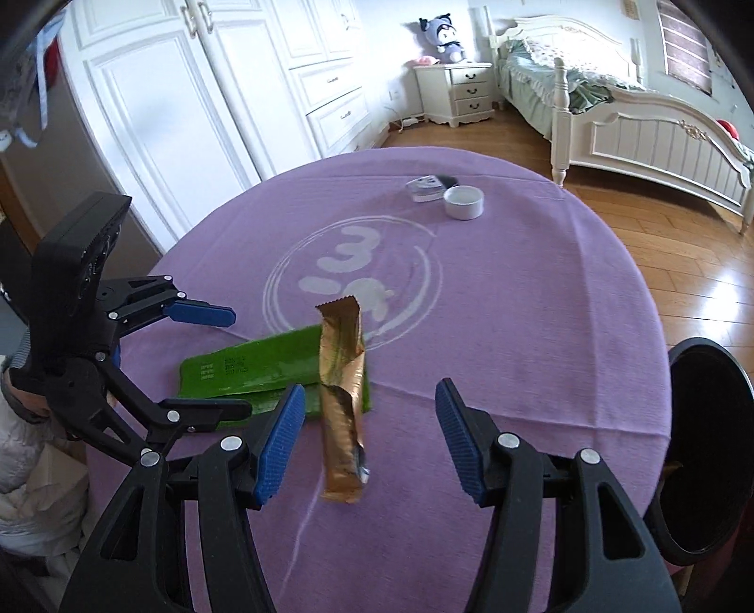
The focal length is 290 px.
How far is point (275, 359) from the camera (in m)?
0.180
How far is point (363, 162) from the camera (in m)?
0.359
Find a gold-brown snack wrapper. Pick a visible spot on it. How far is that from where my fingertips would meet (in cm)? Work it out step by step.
Where the fingertips would meet: pixel (371, 395), depth ~ 12.9 cm
Gold-brown snack wrapper: pixel (341, 345), depth ~ 16.4 cm
Ahead = object depth - fingertip depth = 16.4 - 12.9 = 3.5 cm
Right of the fingertips ~ -1.7 cm
Down from the fingertips ~ -1.9 cm
Straight-line distance = sqrt(ahead**2 + right**2 + down**2) = sqrt(3.5**2 + (-1.7)**2 + (-1.9)**2) = 4.3 cm
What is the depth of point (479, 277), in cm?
19.5
